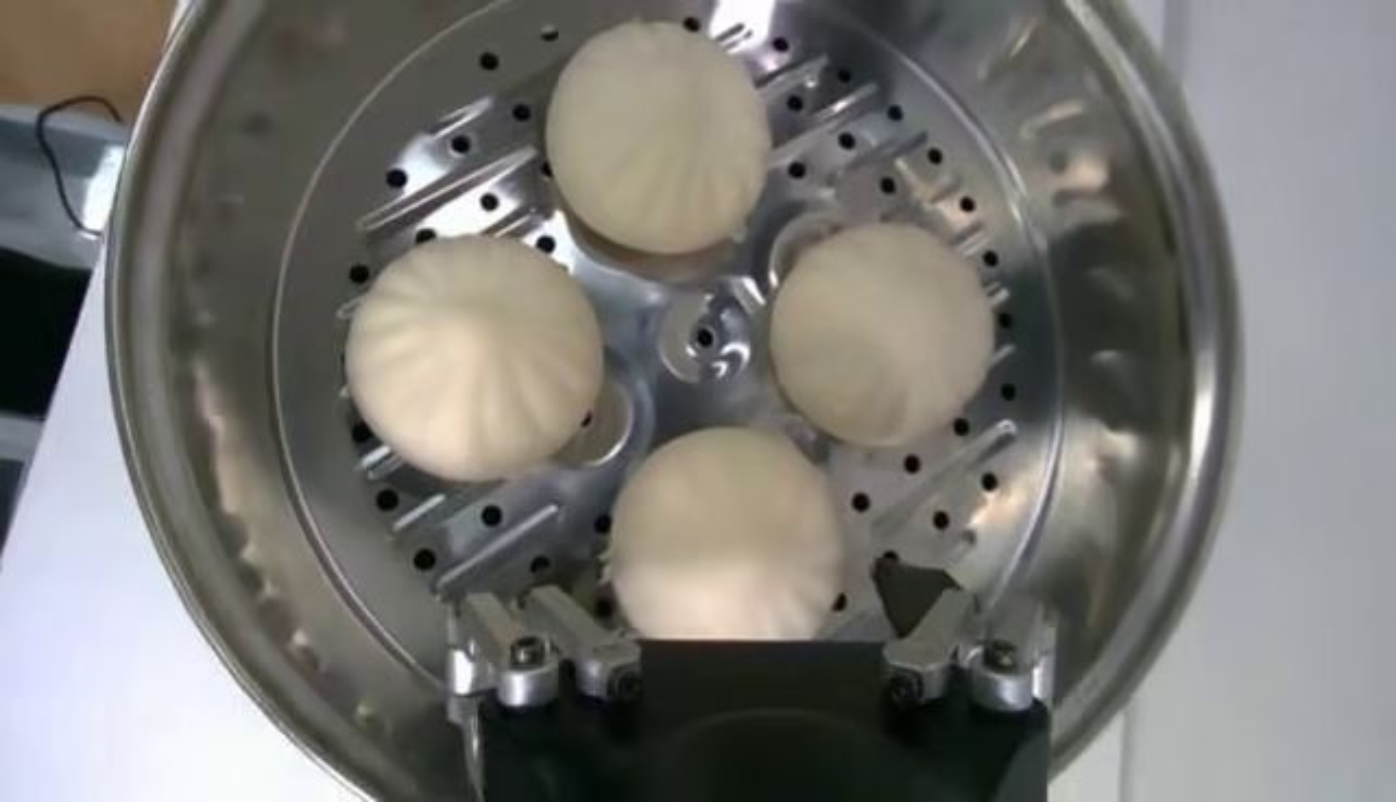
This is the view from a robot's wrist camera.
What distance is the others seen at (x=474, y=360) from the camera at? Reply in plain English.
7.8in, roughly.
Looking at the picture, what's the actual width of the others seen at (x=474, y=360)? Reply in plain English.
2.9in wide.
